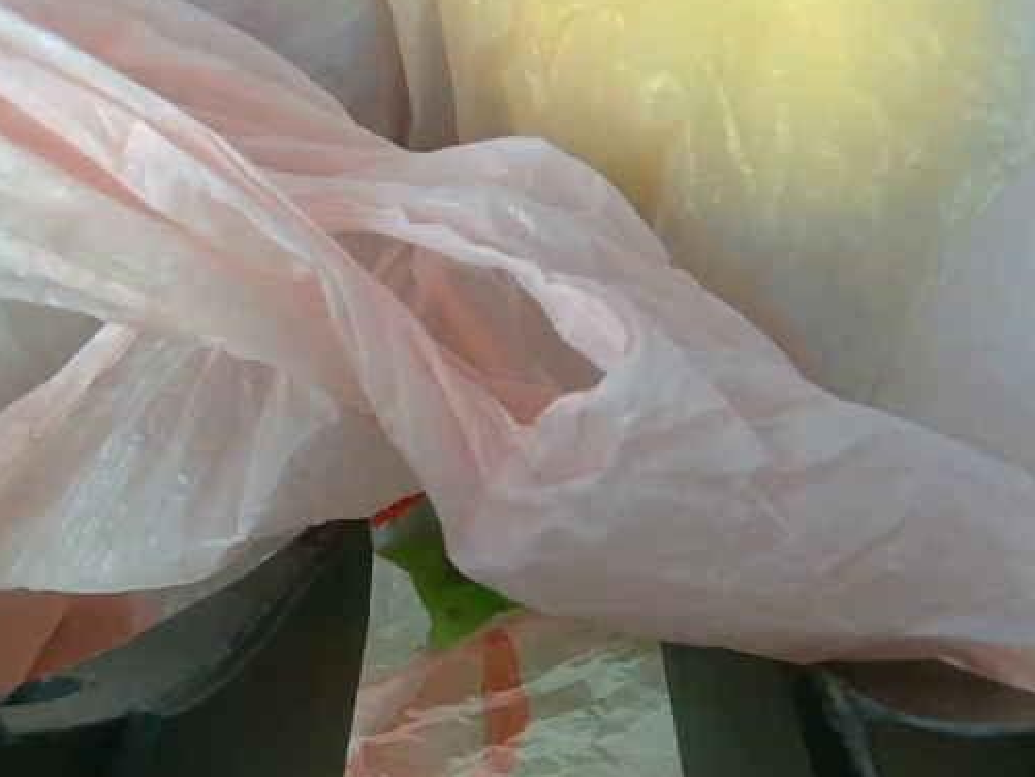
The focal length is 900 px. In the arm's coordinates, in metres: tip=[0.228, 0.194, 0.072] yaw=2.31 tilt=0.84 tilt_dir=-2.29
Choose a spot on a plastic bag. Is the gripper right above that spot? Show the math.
Plastic bag: pixel (29, 139)
Spot straight below the gripper: (527, 506)
Gap right in the picture: about -0.061 m
Gap up in the picture: about 0.057 m
Picture right, in the arm's axes = (cos(yaw), sin(yaw)) = (cos(2.31), sin(2.31)) = (-0.674, 0.739)
Picture up, in the arm's axes = (-sin(yaw), cos(yaw)) = (-0.739, -0.674)
Move = gap right * picture right + gap up * picture up = -0.061 * (-0.674, 0.739) + 0.057 * (-0.739, -0.674) = (-0.001, -0.083) m
Target = tip + move = (0.228, 0.194) + (-0.001, -0.083) = (0.227, 0.111) m
Distance to move = sqrt((-0.001)^2 + (-0.083)^2) = 0.083 m
Lined up (within 0.02 m)? 0.083 >= 0.02, so no
